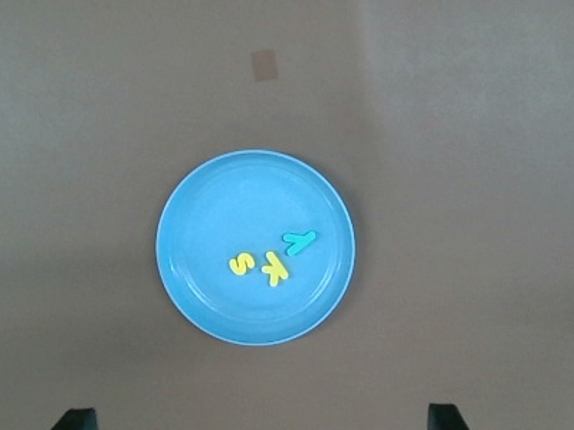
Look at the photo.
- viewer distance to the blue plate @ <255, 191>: 568 millimeters
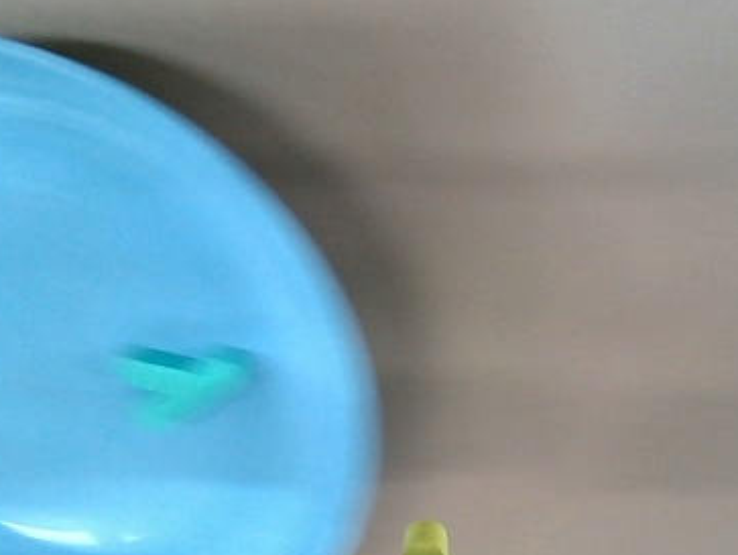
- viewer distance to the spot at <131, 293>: 223 millimeters
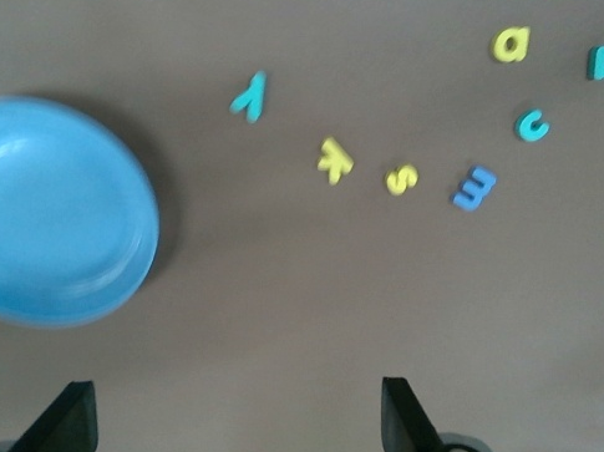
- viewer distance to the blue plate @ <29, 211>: 389 millimeters
